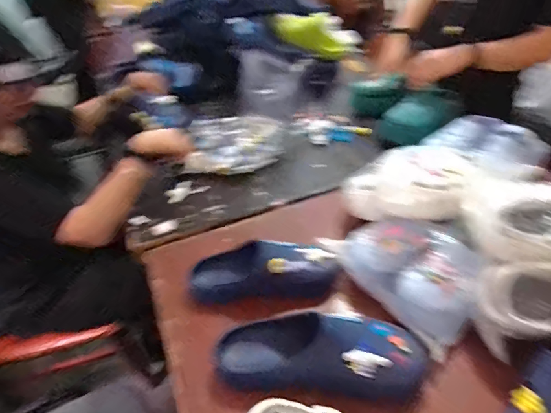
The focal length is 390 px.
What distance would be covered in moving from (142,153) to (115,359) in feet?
2.761

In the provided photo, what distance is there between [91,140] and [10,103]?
550 mm

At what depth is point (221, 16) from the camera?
1296 mm

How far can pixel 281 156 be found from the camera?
100.8 cm

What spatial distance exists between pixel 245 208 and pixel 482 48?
2.377ft

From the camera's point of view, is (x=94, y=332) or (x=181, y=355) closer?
(x=181, y=355)

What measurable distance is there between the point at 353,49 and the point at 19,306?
136.4 centimetres

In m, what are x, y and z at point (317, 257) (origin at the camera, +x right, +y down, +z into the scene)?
(0.075, 0.090, 0.677)

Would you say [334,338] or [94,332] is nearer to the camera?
[334,338]

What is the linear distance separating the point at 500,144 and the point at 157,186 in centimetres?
84.1

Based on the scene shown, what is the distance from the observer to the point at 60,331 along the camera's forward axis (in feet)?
3.962

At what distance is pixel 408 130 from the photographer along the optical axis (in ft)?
3.645

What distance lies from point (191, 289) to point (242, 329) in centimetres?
15.1

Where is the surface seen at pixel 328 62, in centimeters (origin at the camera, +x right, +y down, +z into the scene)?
(19.1, -51.2, 136.1)

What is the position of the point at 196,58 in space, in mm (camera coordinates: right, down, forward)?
(-261, -494, 1310)

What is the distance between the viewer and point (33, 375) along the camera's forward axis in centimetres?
123.2

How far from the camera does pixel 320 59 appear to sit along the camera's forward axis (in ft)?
4.435

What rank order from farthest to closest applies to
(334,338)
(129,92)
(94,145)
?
(94,145) > (129,92) > (334,338)

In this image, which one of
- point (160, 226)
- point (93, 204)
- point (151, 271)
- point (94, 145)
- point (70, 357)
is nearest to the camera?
point (151, 271)

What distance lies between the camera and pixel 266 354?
0.588m

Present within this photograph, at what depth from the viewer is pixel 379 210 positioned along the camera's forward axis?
27.91 inches

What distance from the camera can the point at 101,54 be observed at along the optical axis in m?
1.803

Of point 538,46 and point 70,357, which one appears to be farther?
point 70,357
